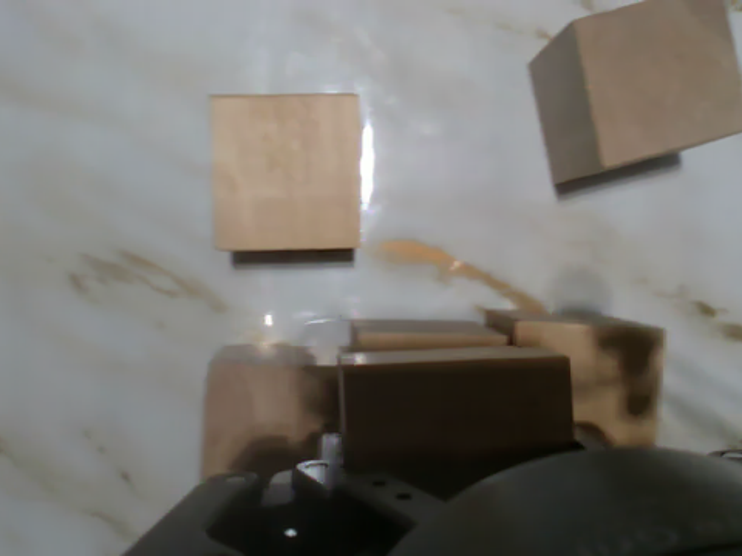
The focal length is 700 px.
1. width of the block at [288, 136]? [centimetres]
Best guess: 5.5 centimetres.
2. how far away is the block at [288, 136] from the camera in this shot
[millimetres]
The block at [288, 136] sits about 269 millimetres away.
